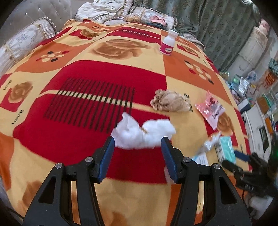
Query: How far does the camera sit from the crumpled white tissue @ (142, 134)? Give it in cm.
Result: 13
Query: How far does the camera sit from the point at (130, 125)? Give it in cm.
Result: 13
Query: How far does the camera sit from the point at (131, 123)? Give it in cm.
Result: 13
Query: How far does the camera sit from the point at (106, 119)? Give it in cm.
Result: 17
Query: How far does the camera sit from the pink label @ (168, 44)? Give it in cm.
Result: 33
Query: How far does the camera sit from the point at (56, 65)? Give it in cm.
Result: 27
